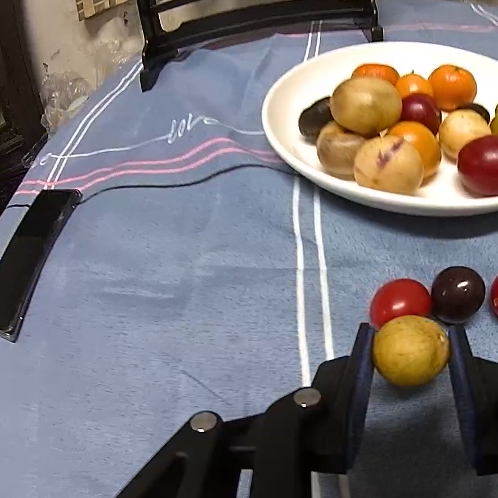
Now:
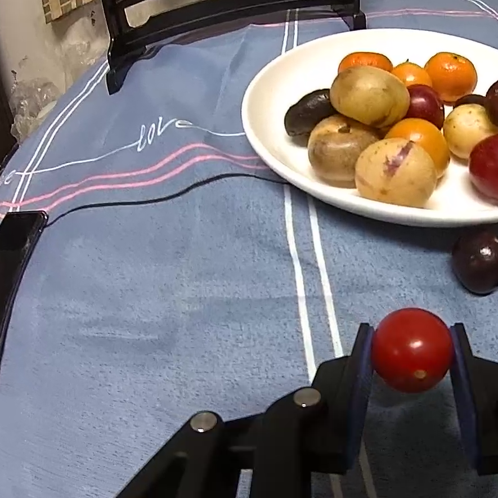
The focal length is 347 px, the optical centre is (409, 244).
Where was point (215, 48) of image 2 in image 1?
[242, 55]
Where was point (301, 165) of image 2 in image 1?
[310, 159]
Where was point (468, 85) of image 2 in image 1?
[467, 95]
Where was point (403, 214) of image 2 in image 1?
[391, 199]
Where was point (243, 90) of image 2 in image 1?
[264, 94]
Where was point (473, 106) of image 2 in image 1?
[465, 111]
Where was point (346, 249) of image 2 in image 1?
[342, 230]
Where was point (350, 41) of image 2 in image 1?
[364, 53]
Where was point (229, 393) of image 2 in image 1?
[229, 344]
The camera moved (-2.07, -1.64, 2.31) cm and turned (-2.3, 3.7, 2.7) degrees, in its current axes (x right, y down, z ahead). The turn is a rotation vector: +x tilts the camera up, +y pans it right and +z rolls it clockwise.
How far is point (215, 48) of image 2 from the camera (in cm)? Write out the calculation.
Same point in image 1: (242, 55)
Lens distortion: too large to triangulate
Depth ~ 32.6 cm
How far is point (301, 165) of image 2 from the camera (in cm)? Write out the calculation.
Same point in image 1: (310, 159)
Lens distortion: too large to triangulate
Depth ~ 20.1 cm
